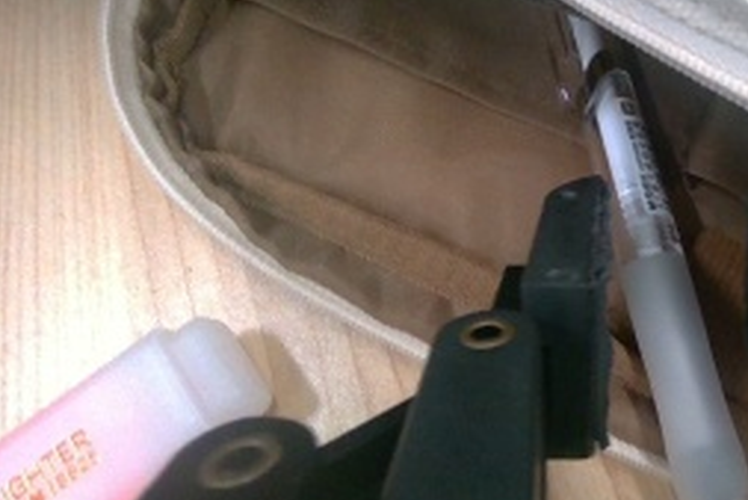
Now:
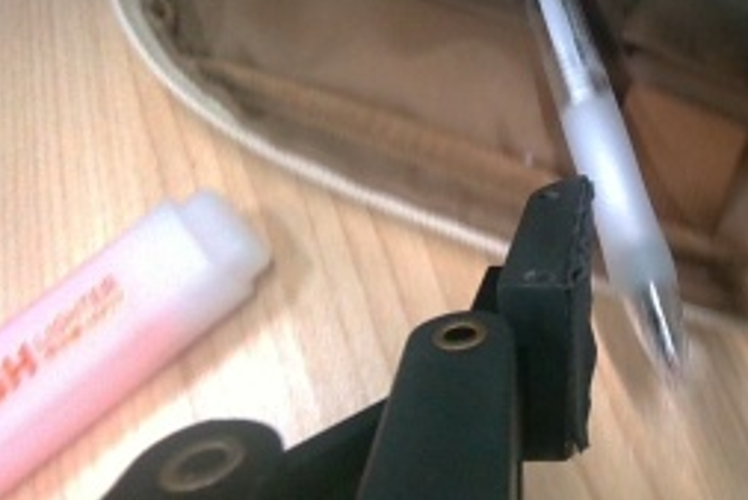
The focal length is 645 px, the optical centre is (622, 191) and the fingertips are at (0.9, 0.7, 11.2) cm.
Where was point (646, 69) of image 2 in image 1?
[710, 207]
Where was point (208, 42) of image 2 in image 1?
[214, 131]
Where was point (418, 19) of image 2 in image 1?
[455, 123]
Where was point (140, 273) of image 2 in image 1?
[116, 428]
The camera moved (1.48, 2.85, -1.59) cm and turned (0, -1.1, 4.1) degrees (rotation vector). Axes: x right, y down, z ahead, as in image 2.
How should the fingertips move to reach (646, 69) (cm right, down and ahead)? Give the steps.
Same point in image 1: (710, 207)
Lens distortion: small
Without the rotation = (710, 207) rotated by (0, 1.1, -4.1) degrees = (724, 200)
Parallax in y = 200 − 69 = 131 px
Pixels from centre = 200 − 191 = 9 px
Depth = (focal length × move down − pixels from centre × move ahead) ÷ parallax = (645 × 2.85 − 9 × (-1.59)) ÷ 131 = (1838.25 − (-14.31)) ÷ 131 = 1852.56 ÷ 131 = 14.1 cm
Right of the camera = (x − centre x) × depth ÷ focal length = (646 − 622) × 14.1 ÷ 645 = 0.5 cm
Down from the camera = (y − centre y) × depth ÷ focal length = (69 − 191) × 14.1 ÷ 645 = -2.7 cm
From the fingertips = (right, down, depth) − fingertips = (0.5, -2.7, 14.1) − (0.9, 0.7, 11.2) = (-0.4, -3.4, 2.9) cm
Between the fingers? no
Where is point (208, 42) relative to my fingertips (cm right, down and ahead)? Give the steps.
Same point in image 1: (214, 131)
Lens distortion: small
Without the rotation = (214, 131) rotated by (0, 1.1, -4.1) degrees = (228, 160)
Parallax in y = 160 − 42 = 118 px
Pixels from centre = 160 − 191 = -31 px
Depth = (focal length × move down − pixels from centre × move ahead) ÷ parallax = (645 × 2.85 − (-31) × (-1.59)) ÷ 118 = (1838.25 − 49.29) ÷ 118 = 1788.96 ÷ 118 = 15.2 cm
Right of the camera = (x − centre x) × depth ÷ focal length = (208 − 622) × 15.2 ÷ 645 = -9.8 cm
Down from the camera = (y − centre y) × depth ÷ focal length = (42 − 191) × 15.2 ÷ 645 = -3.5 cm
From the fingertips = (right, down, depth) − fingertips = (-9.8, -3.5, 15.2) − (0.9, 0.7, 11.2) = (-10.7, -4.2, 4.0) cm
Between the fingers? no
